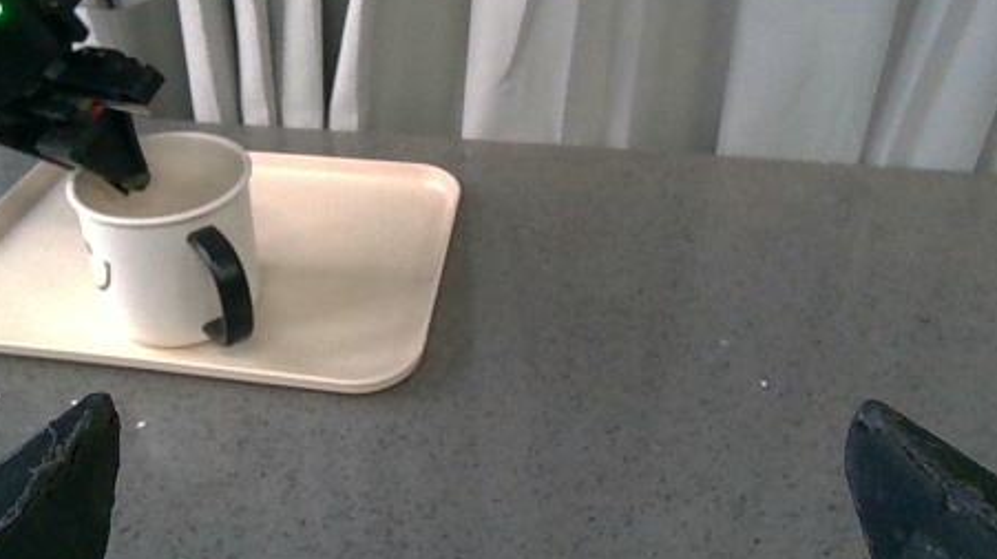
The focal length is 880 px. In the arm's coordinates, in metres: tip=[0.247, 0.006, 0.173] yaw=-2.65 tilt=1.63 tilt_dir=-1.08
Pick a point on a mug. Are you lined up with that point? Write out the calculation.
Mug: at (158, 270)
Where the gripper would land if it went straight down: below the image
Gap right in the image ≈ -0.139 m
Gap up in the image ≈ 0.296 m
Image right, in the arm's axes = (cos(yaw), sin(yaw)) = (cos(-2.65), sin(-2.65)) = (-0.882, -0.472)
Image up, in the arm's axes = (-sin(yaw), cos(yaw)) = (0.472, -0.882)
Move = gap right * image right + gap up * image up = -0.139 * (-0.882, -0.472) + 0.296 * (0.472, -0.882) = (0.262, -0.195) m
New position = tip + move = (0.247, 0.006) + (0.262, -0.195) = (0.509, -0.189) m
Length of the move = sqrt(0.262^2 + (-0.195)^2) = 0.327 m
Lined up (within 0.02 m)? 0.327 >= 0.02, so no
